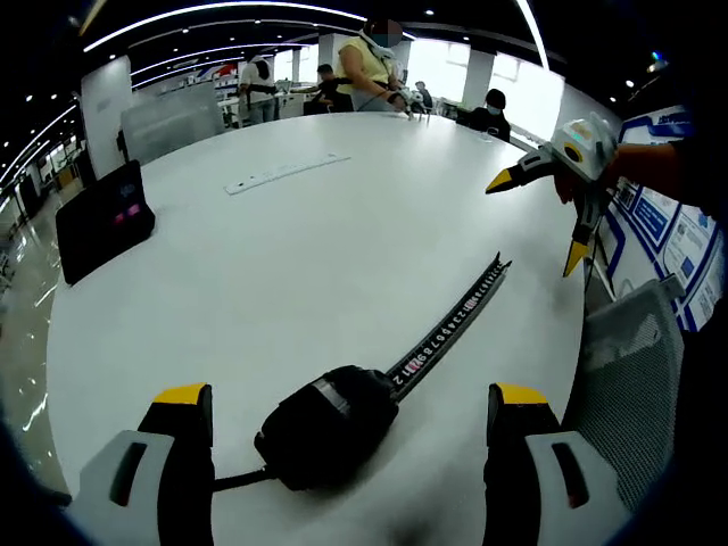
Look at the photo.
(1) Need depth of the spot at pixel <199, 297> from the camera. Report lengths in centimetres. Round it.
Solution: 23 centimetres
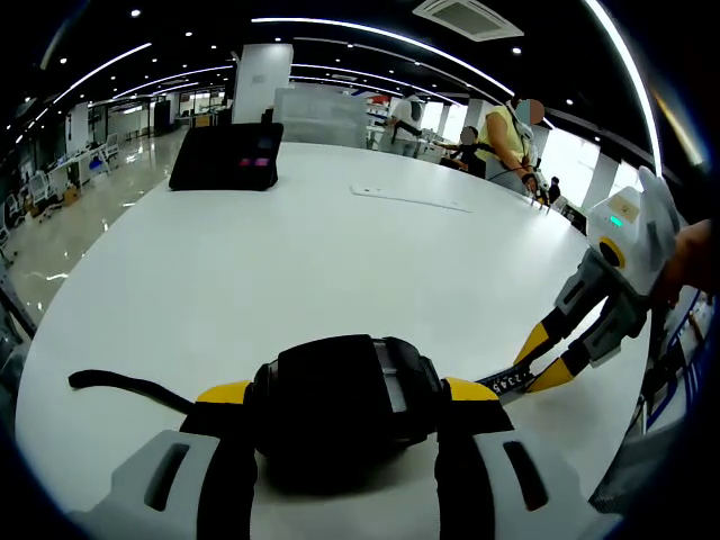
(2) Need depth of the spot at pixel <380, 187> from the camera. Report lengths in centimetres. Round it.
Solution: 53 centimetres
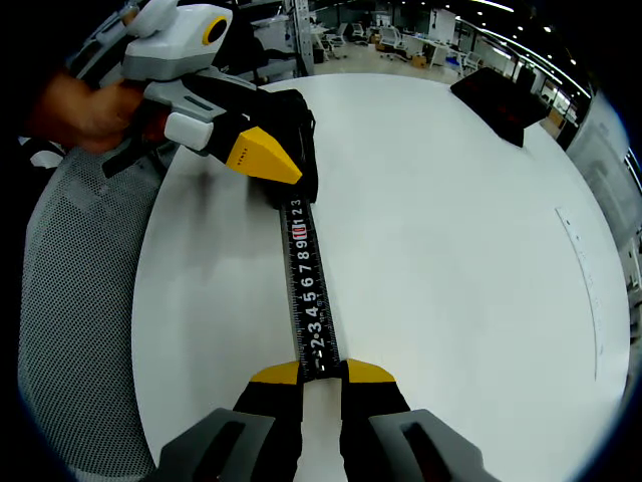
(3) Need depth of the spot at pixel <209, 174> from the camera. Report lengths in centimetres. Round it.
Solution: 22 centimetres
